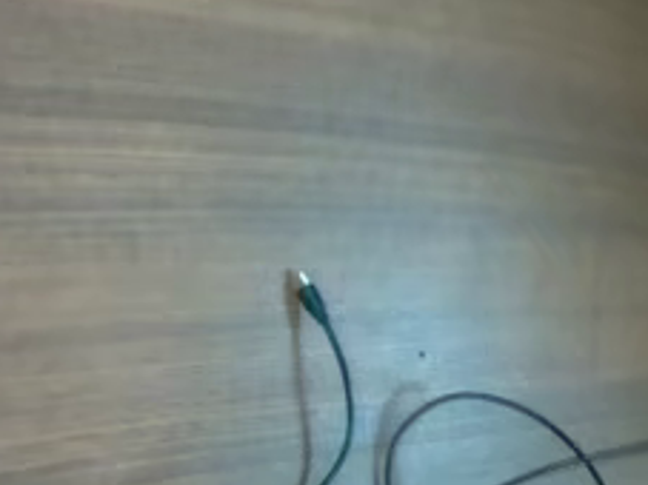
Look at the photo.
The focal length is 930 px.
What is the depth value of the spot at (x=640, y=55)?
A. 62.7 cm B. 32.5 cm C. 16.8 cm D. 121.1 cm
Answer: A
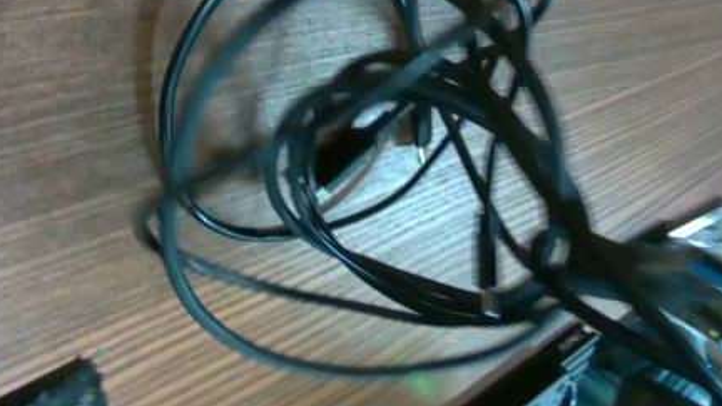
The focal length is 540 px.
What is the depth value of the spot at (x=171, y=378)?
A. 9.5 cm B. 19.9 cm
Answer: B
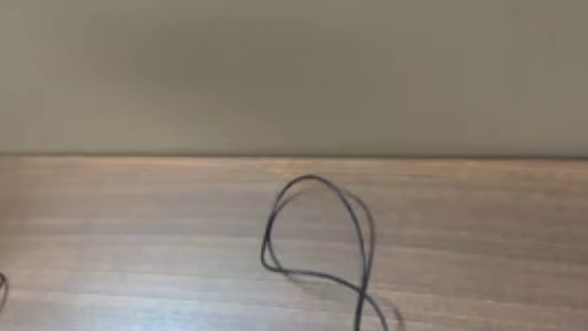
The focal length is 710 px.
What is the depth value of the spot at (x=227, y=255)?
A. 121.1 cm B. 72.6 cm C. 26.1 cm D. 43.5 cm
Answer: B
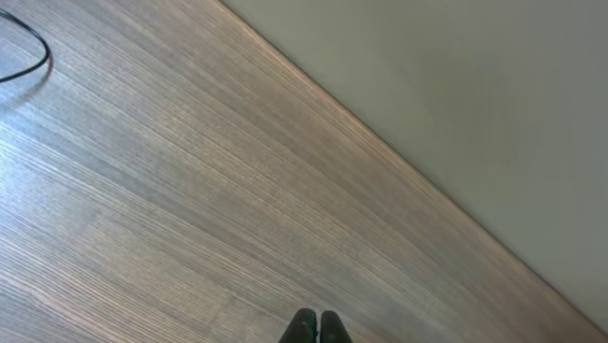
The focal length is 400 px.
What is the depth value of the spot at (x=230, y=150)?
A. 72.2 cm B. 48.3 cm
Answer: B
